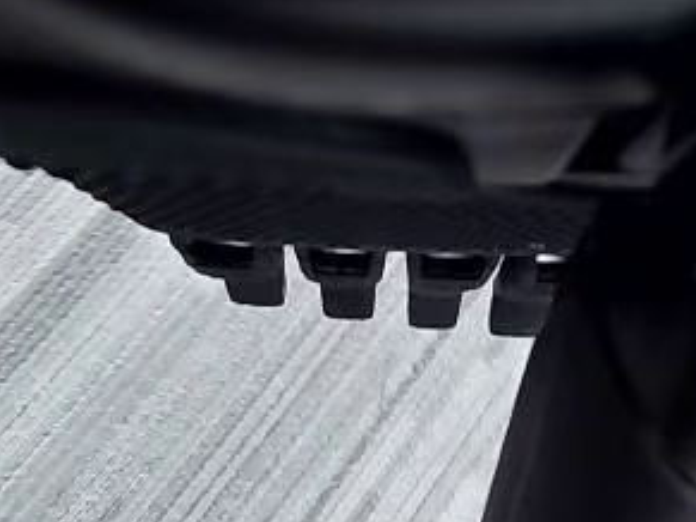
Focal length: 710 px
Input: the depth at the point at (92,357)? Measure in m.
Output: 0.550 m or so.
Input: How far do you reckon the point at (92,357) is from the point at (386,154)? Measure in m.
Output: Around 0.534 m.
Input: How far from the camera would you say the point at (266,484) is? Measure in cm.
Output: It's 56.8 cm away.
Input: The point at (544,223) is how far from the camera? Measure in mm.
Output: Estimated at 66 mm.
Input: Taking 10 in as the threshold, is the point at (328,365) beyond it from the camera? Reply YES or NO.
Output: YES
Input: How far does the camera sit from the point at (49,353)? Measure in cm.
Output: Close to 54.2 cm.
